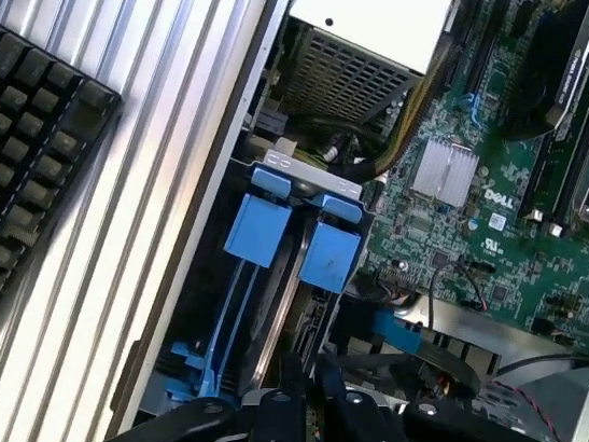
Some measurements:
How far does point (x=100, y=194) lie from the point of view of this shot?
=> Maybe 320 millimetres.
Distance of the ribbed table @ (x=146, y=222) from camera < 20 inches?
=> Yes.
